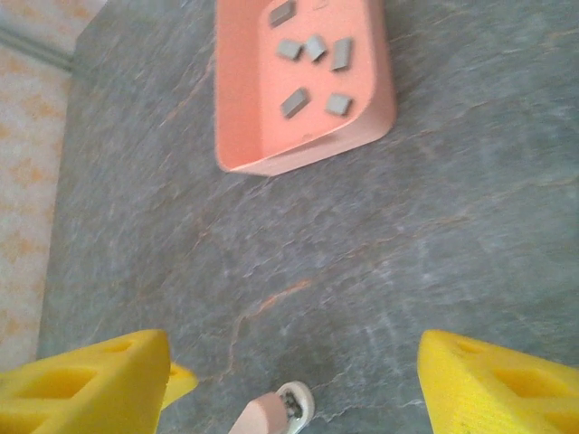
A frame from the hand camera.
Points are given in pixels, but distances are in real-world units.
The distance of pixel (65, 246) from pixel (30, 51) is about 42.7 centimeters.
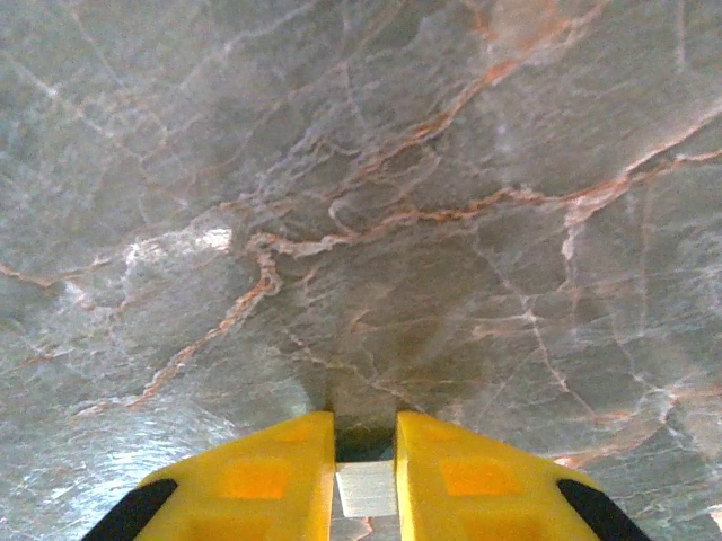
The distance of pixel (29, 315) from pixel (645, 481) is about 13.6 centimeters.
